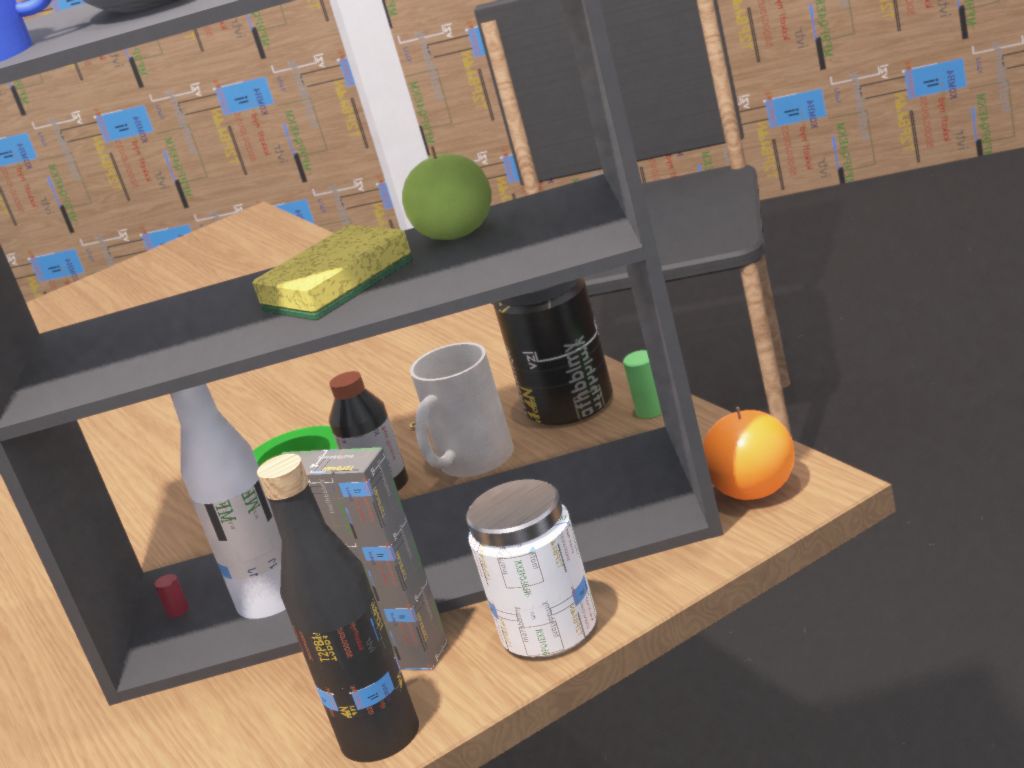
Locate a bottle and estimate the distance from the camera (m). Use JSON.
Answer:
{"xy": [337, 622], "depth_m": 1.033}

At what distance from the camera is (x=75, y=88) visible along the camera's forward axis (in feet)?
12.895

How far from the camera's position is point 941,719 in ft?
6.724

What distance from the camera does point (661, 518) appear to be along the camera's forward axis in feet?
4.105

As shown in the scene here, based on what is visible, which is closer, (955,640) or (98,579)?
(98,579)

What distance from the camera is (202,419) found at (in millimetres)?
1208

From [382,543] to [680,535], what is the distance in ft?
0.831

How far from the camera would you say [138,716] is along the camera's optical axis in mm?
1210

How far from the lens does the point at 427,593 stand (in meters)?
1.163

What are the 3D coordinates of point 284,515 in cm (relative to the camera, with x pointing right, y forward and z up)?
(-15.1, 101.2, -8.7)

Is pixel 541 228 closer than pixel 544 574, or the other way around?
pixel 544 574

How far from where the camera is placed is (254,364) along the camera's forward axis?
1.123m

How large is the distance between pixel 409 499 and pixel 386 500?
0.903 feet

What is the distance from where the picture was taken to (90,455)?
52.58 inches

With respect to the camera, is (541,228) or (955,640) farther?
(955,640)

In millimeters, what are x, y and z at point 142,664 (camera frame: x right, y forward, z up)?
(-304, 1257, -231)

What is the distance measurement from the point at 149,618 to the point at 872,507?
61.9 centimetres

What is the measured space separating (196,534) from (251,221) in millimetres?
927
